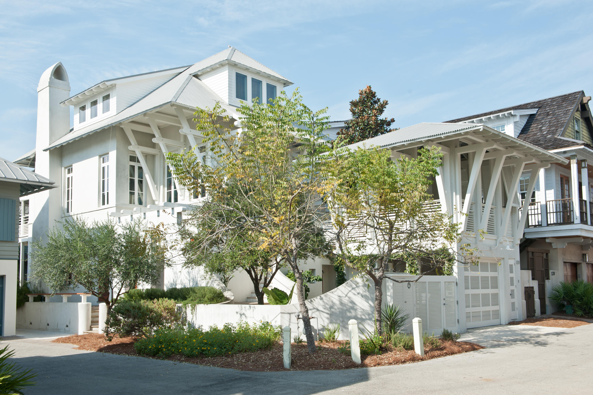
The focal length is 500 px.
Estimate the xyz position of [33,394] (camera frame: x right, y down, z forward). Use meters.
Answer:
(-4.51, 3.36, 8.60)

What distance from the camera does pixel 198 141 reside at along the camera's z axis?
20.7 metres

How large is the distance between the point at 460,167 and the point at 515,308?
19.0 ft

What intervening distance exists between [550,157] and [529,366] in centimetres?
1040

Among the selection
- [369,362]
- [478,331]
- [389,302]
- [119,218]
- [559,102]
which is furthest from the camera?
[559,102]

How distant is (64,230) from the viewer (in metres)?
20.9

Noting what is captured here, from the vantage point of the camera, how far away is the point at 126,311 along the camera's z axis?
44.7 feet

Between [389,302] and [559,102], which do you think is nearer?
[389,302]

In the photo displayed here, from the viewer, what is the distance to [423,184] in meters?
12.8

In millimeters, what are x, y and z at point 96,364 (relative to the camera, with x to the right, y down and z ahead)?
(-4536, 3790, 11414)

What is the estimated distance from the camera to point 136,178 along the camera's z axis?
2264cm

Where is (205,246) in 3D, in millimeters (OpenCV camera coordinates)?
(-2423, 1303, 13422)

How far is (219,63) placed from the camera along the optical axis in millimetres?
23344

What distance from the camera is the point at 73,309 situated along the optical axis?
1745cm

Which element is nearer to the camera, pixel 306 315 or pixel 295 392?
pixel 295 392

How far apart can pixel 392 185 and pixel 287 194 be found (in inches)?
96.4

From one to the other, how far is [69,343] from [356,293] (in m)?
8.70

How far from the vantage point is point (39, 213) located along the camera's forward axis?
81.5 feet

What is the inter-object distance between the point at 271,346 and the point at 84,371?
13.9 ft

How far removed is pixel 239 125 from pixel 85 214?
9.45 metres

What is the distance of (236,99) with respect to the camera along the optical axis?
23359mm

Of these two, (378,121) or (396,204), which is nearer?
(396,204)

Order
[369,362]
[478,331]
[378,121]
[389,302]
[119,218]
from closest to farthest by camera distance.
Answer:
1. [369,362]
2. [389,302]
3. [478,331]
4. [119,218]
5. [378,121]
